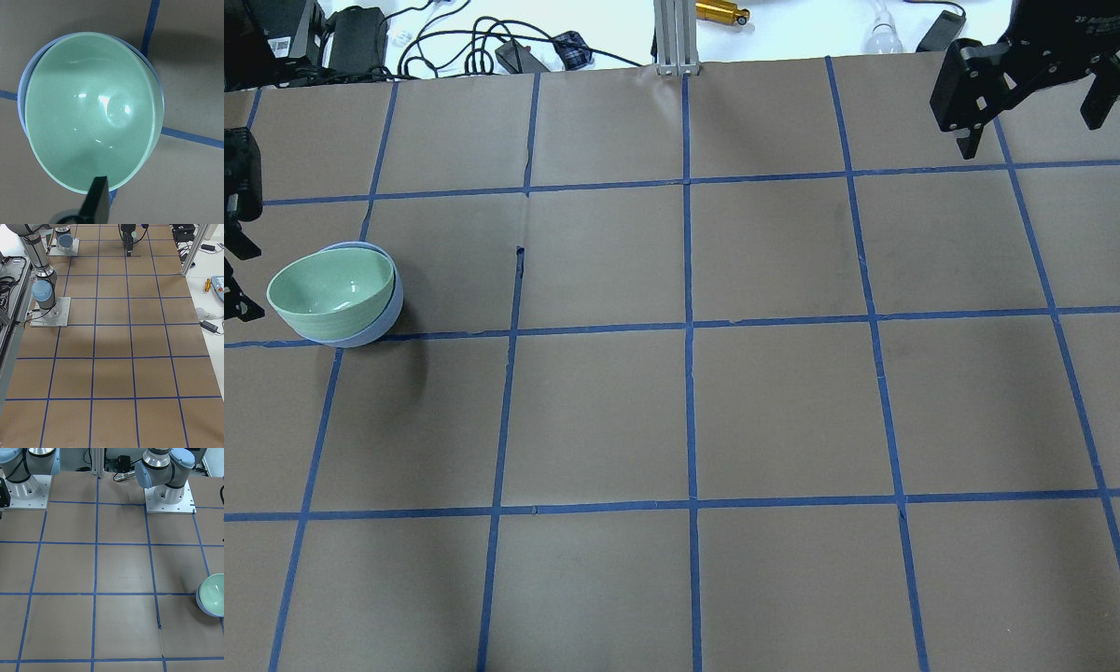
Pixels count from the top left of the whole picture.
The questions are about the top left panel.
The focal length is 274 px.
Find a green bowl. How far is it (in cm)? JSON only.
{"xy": [91, 110], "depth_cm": 33.8}
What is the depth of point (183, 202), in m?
0.37
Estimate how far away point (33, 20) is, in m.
0.33
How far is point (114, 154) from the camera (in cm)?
30.8
